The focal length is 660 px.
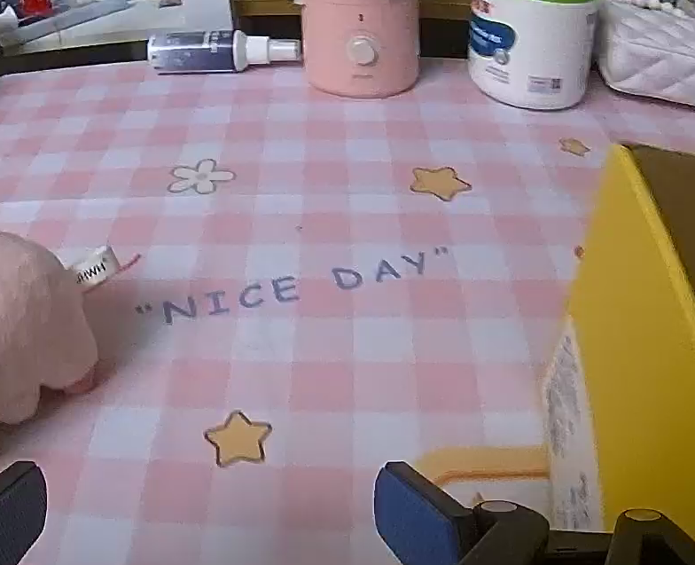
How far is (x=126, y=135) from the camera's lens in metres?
0.433

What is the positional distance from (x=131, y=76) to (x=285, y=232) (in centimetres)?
25.4

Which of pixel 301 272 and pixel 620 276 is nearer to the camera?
pixel 620 276

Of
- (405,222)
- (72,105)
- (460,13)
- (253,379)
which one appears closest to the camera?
(253,379)

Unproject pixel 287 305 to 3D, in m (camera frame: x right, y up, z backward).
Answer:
(-0.028, -0.011, -0.310)

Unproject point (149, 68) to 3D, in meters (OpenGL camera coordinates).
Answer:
(-0.159, 0.180, -0.515)

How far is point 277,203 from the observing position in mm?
370

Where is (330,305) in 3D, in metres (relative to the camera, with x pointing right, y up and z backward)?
(-0.008, -0.011, -0.310)

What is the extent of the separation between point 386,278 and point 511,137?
0.169 metres

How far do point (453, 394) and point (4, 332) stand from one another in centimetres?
18.0

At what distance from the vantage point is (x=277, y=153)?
0.408 metres

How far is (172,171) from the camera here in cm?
39.6

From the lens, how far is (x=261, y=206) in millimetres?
368

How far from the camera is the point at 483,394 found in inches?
10.78

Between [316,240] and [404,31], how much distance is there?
0.191m

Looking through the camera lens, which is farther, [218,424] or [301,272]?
[301,272]

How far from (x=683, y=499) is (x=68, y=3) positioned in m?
0.708

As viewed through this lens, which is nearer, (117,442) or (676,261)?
(676,261)

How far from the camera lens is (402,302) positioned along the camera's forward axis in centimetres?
31.4

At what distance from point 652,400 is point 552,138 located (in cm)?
30.8

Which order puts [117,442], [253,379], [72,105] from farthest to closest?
[72,105], [253,379], [117,442]

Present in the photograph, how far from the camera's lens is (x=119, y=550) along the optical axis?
0.215 meters

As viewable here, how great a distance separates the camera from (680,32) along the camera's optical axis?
45.4 cm
